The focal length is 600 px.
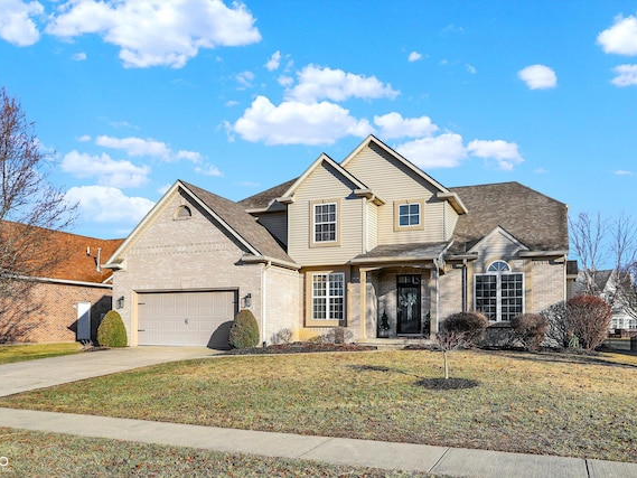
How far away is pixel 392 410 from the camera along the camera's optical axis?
10.6m

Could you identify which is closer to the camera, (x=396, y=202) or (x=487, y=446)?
(x=487, y=446)

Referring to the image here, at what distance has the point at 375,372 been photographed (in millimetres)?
14702

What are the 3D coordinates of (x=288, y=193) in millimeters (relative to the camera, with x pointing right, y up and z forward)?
(-1284, 1955, 25763)

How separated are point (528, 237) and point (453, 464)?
18337 millimetres

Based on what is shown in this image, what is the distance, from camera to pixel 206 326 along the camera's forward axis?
24.2 meters

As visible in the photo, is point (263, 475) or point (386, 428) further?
point (386, 428)

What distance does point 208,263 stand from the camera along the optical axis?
24.1m

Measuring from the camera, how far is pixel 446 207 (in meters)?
24.9

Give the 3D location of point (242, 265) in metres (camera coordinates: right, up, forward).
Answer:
(-2.94, -1.04, 23.45)

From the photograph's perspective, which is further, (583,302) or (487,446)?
(583,302)

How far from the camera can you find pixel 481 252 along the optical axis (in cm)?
2374

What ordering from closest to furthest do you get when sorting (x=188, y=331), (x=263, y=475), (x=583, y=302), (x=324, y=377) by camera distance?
(x=263, y=475), (x=324, y=377), (x=583, y=302), (x=188, y=331)

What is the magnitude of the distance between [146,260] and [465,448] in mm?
19677

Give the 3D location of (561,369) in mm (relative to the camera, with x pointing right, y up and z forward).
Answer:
(6197, -3341, 15245)

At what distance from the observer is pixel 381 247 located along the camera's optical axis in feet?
82.8

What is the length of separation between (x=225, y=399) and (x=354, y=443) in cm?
447

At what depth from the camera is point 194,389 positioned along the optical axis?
13.5 metres

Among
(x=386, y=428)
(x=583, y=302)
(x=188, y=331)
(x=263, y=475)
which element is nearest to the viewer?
(x=263, y=475)

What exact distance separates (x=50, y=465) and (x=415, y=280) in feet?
61.6

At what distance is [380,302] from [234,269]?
6.33m

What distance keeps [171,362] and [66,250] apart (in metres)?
15.7

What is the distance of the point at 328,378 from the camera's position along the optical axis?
1403 centimetres
